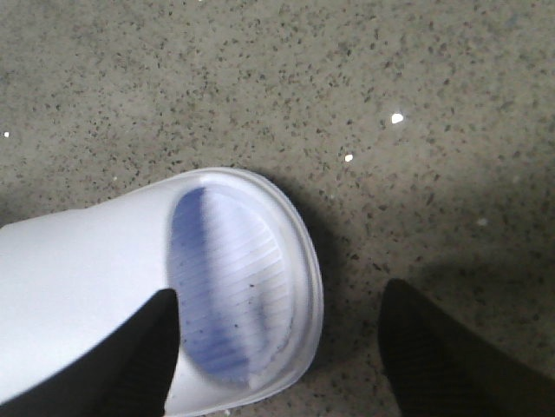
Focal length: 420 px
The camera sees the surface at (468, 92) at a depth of 16.1 centimeters.
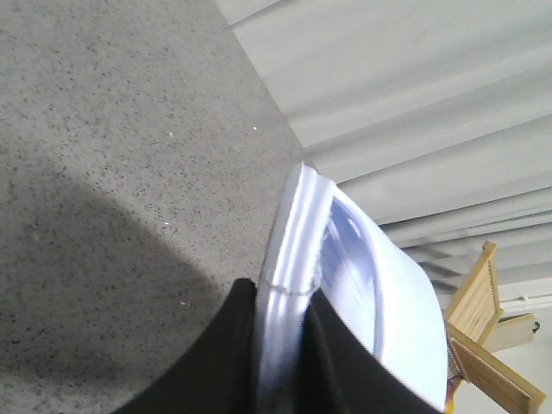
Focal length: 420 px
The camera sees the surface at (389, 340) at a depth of 13.4 centimeters.
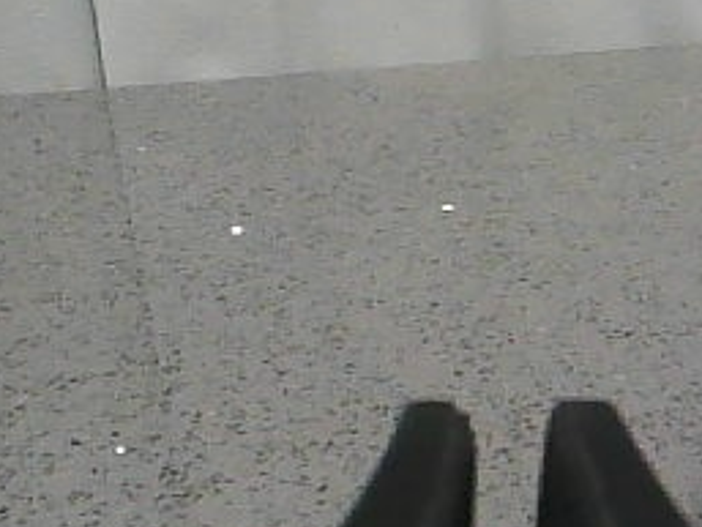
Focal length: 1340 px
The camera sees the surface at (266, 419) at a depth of 35.1 centimeters.
